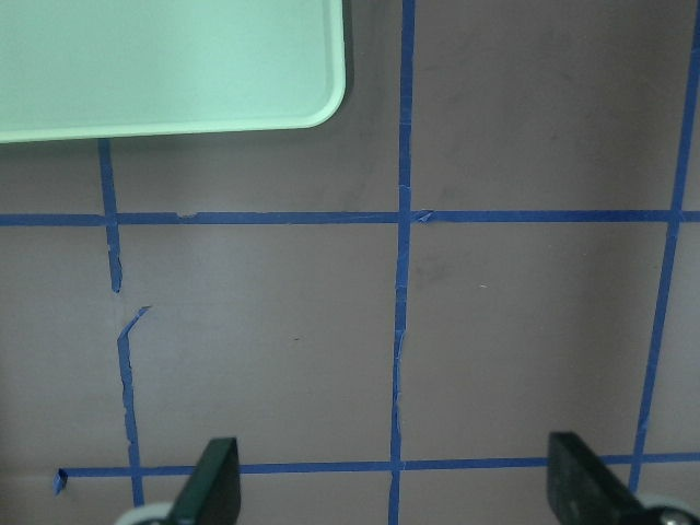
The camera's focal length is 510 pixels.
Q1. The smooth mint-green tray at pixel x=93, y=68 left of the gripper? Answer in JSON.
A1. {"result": true}

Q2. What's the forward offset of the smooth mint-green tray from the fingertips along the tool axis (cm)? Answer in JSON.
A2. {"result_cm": 24.6}

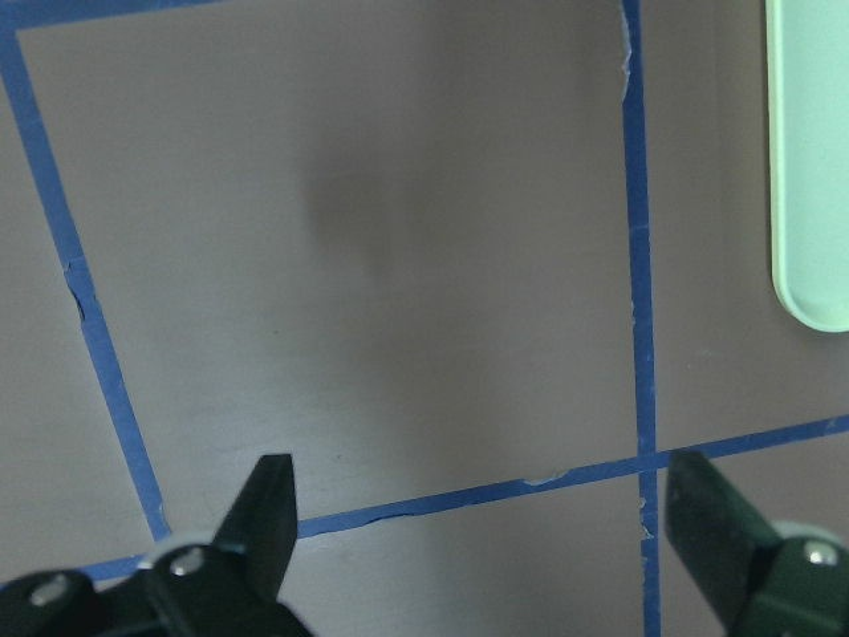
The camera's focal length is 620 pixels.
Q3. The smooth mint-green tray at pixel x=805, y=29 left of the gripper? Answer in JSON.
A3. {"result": false}

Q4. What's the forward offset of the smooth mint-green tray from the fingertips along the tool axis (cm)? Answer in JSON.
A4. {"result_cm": 13.5}

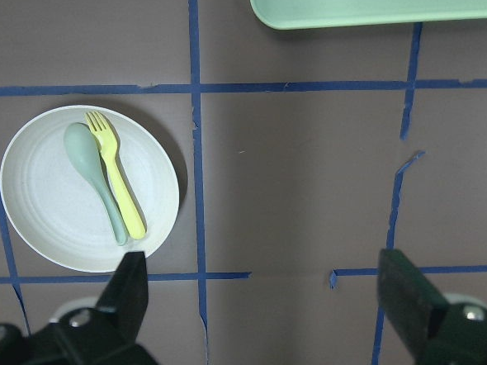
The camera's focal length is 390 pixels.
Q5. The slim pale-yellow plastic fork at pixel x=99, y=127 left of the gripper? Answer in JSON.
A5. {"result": true}

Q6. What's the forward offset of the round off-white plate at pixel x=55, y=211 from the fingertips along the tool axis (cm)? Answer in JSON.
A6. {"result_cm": 28.3}

